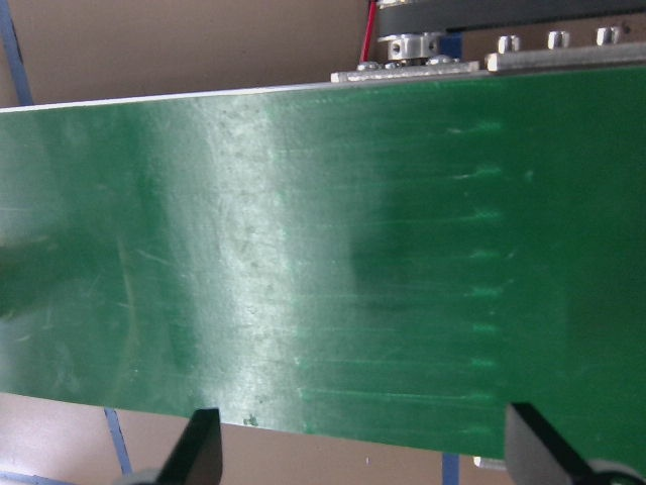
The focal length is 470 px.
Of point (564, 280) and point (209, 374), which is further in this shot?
point (209, 374)

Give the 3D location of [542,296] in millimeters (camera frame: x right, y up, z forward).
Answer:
(78, -20, 168)

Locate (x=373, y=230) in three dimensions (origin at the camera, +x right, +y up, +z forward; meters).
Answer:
(0.018, 0.004, 0.177)

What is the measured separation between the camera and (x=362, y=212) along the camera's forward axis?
0.577 feet

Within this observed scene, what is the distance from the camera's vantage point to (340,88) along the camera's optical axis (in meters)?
0.163

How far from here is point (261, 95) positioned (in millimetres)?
171

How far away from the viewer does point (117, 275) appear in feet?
0.713

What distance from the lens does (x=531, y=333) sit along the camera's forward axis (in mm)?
174

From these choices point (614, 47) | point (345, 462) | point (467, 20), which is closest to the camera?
point (614, 47)

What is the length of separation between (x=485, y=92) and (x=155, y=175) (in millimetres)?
132

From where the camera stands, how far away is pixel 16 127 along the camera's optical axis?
206 mm

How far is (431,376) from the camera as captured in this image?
190 mm

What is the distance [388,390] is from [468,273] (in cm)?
6.2

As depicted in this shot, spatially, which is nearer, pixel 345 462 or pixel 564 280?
pixel 564 280

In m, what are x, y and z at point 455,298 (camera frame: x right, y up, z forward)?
(0.049, -0.022, 0.177)

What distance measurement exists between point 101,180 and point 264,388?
0.118 metres

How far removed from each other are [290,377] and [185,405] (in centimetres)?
6.0

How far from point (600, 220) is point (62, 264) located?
0.230 meters

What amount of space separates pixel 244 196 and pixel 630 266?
0.141 m

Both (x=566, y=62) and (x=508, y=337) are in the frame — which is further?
(x=508, y=337)

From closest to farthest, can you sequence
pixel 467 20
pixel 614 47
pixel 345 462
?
1. pixel 614 47
2. pixel 467 20
3. pixel 345 462

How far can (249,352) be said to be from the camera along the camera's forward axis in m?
0.210

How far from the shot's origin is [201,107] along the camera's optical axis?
0.179 meters
